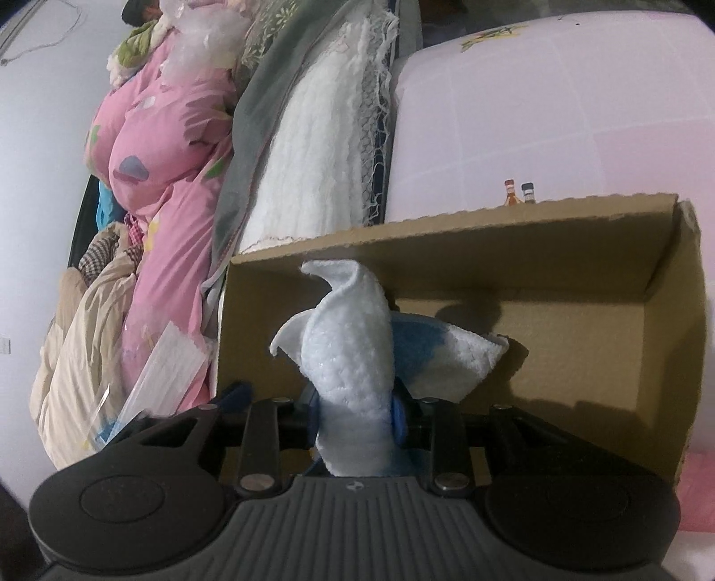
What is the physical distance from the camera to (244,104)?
27.1 centimetres

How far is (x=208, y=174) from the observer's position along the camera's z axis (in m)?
0.382

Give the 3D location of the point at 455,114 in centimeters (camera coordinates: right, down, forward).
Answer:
(7.9, -15.2, 22.0)

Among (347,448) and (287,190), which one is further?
(287,190)

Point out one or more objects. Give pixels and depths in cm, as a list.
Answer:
- white knitted throw (313, 178): 24.0 cm
- white-and-blue fluffy cloth (349, 349): 11.1 cm

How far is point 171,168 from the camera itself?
386mm

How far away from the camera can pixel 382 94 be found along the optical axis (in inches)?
10.43

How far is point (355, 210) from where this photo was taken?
25.3cm

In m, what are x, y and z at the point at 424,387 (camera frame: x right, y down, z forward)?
(0.031, 0.034, 0.141)

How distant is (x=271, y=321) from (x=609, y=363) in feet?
0.637

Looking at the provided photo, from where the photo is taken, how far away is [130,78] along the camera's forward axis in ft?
1.549

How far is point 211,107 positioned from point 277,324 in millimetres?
382

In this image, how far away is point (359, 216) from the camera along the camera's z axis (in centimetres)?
25.6

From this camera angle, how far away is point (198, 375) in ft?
1.088

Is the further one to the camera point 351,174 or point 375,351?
point 351,174

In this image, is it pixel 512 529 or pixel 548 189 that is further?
pixel 548 189

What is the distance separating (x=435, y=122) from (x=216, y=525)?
28.2cm

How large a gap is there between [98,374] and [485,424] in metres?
0.397
